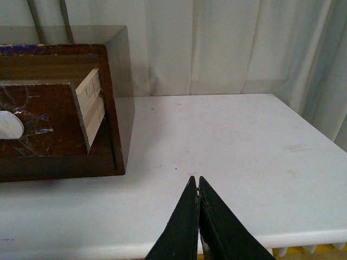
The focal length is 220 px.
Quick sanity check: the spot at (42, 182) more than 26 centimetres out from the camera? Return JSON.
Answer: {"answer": true}
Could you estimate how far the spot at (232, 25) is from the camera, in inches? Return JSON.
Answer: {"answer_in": 22.2}
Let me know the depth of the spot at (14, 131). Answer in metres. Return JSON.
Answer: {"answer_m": 0.204}
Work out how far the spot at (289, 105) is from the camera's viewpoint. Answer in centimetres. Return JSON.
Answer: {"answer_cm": 68.8}
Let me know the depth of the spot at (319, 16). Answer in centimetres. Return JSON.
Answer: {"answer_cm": 55.2}
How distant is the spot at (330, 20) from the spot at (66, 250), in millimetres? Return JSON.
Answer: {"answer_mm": 759}
